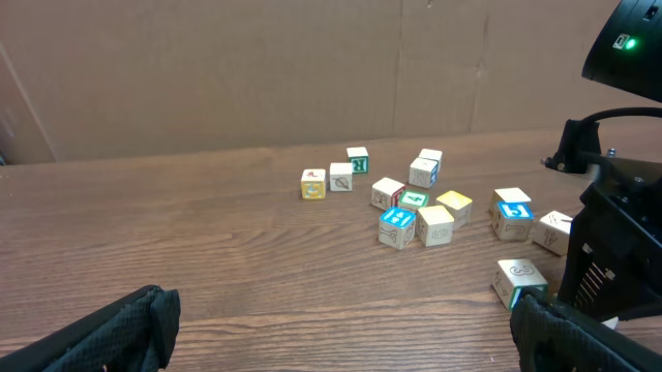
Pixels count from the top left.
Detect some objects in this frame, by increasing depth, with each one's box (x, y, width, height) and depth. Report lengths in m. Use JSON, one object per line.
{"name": "wooden alphabet block", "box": [492, 259, 56, 52], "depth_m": 0.283}
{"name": "wooden alphabet block", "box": [379, 207, 37, 43], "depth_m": 0.351}
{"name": "wooden alphabet block", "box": [416, 206, 38, 41], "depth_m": 0.351}
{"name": "wooden alphabet block", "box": [492, 202, 42, 39], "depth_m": 0.357}
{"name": "wooden alphabet block", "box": [437, 190, 36, 40], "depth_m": 0.378}
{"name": "wooden alphabet block", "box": [398, 190, 31, 23], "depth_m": 0.390}
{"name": "wooden alphabet block", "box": [490, 188, 42, 26], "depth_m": 0.392}
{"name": "wooden alphabet block", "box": [371, 178, 34, 33], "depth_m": 0.412}
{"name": "wooden alphabet block", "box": [301, 169, 25, 30], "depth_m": 0.444}
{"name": "wooden alphabet block", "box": [329, 162, 24, 29], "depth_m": 0.458}
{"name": "wooden alphabet block", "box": [409, 158, 30, 30], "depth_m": 0.461}
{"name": "wooden alphabet block", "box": [419, 149, 24, 18], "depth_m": 0.492}
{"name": "wooden alphabet block", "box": [347, 147, 22, 27], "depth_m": 0.499}

